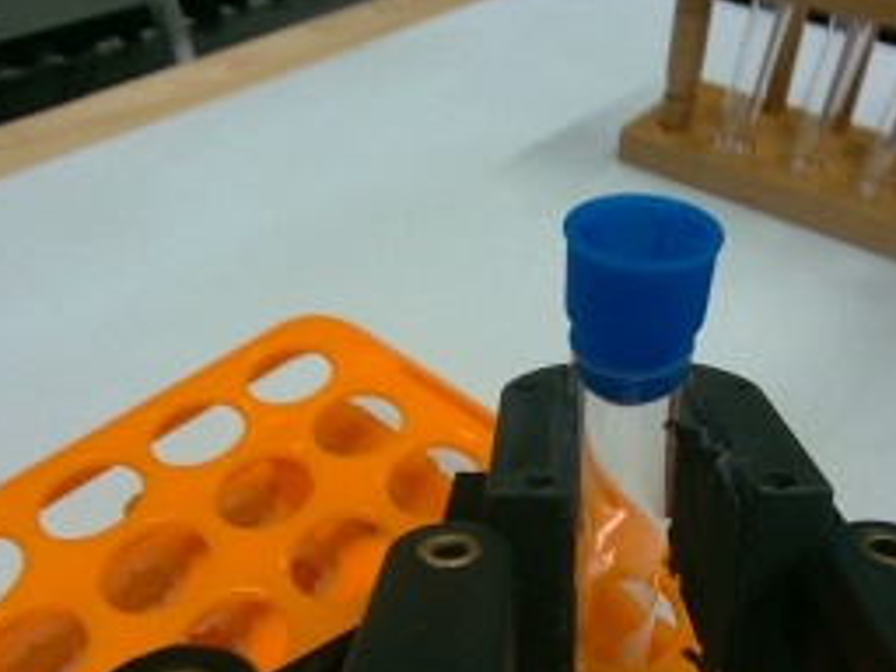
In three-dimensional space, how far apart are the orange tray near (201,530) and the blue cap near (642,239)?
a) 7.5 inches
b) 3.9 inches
b
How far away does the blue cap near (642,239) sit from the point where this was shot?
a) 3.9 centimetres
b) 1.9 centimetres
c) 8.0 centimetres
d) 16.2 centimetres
c
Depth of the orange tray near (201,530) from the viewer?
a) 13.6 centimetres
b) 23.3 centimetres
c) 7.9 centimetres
a
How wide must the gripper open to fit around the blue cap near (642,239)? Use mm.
14 millimetres
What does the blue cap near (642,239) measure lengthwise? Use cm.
2.2 centimetres
